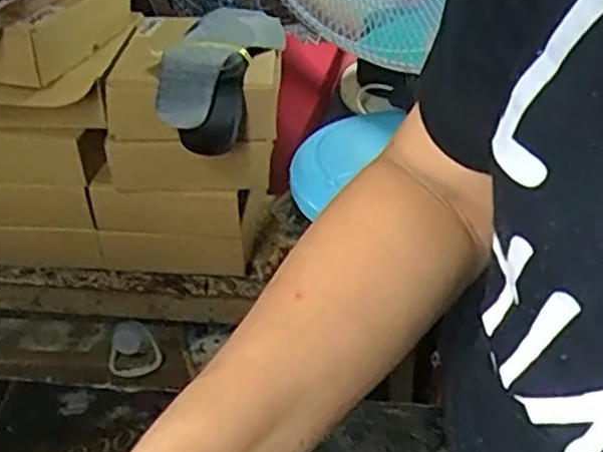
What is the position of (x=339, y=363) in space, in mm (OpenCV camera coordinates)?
(18, 63, 318)

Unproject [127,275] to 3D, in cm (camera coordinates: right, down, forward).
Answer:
(-25.6, 7.3, 104.7)

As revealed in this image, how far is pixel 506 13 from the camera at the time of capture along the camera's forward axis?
271mm

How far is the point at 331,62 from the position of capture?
145.0cm

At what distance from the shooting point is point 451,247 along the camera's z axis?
1.151 feet

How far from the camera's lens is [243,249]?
97.4 cm

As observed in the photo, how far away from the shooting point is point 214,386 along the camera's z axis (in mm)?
296

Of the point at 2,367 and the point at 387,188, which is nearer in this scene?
the point at 387,188

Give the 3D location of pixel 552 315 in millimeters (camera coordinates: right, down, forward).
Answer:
(90, 32, 244)

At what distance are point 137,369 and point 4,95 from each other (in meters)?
0.544

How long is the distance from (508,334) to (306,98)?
1.110 metres

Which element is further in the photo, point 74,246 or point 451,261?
point 74,246

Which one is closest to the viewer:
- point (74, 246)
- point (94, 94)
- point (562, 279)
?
point (562, 279)

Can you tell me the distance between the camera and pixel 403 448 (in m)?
0.443

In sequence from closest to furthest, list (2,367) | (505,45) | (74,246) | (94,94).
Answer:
(505,45) → (94,94) → (74,246) → (2,367)

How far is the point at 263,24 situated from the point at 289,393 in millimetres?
759

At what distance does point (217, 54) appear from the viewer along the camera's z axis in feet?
2.796

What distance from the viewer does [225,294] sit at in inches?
40.98

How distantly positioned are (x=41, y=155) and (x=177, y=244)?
0.208 metres

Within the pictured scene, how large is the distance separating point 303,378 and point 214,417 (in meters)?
0.044

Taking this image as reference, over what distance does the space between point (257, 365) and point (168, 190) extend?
2.079ft

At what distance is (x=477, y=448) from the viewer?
31.2 cm

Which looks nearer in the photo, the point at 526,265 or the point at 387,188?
the point at 526,265
